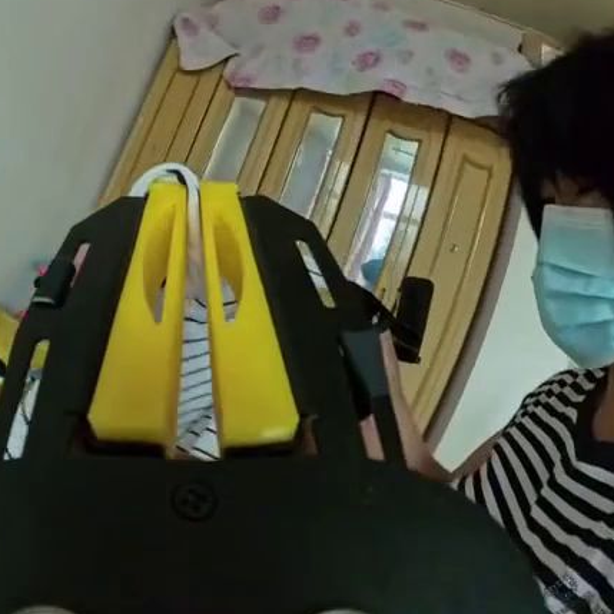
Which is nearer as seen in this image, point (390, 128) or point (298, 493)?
point (298, 493)

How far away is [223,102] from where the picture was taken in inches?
61.80

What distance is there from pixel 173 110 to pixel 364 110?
33.77 inches

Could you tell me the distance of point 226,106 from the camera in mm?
1573

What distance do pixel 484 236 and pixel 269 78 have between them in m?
1.159

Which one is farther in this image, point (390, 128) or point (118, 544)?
point (390, 128)

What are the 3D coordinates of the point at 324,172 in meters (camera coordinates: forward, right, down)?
(1.641, 0.085, -0.553)

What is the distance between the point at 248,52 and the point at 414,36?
31.37 inches

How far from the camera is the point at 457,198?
1670 millimetres

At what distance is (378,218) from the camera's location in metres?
1.681

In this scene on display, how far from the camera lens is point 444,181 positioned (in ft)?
5.465

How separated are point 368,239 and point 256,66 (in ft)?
2.977

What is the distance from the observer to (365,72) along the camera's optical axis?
1569 mm

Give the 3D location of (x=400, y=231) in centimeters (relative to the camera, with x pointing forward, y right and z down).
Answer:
(168.7, 39.7, -30.1)

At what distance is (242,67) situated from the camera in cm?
156.0

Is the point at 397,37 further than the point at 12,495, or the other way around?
the point at 397,37

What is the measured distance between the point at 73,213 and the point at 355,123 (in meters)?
1.283

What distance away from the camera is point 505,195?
166.2cm

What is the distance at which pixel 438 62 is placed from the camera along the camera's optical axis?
1.590 meters

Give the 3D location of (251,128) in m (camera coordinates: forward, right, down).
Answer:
(1.597, -0.219, -0.758)

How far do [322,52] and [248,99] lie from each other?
16.18 inches
